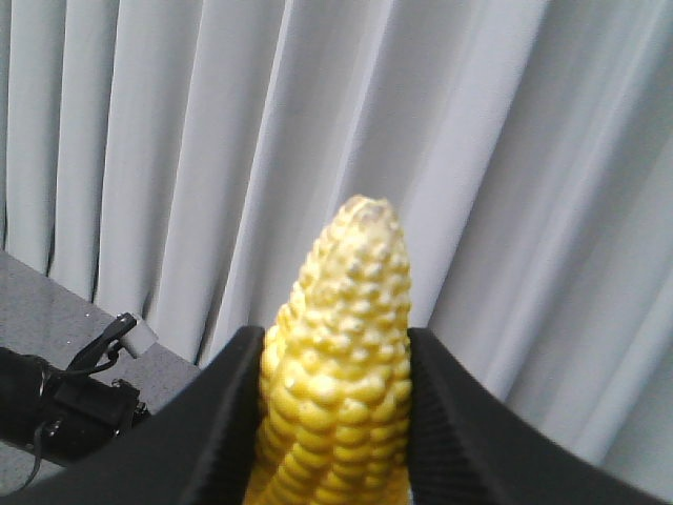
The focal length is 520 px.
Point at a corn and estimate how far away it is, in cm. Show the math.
Position in the image: (334, 383)
Edges: (264, 349), (408, 352)
Size in the image = √((408 - 264)² + (352 - 349)²) = 144 px
Physical size ≈ 2.9 cm
Depth = focal length × physical size / size in the image = 520 × 2.9 / 144 = 10.5 cm
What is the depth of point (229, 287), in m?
0.767
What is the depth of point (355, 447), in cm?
9.8
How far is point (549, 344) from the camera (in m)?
0.625
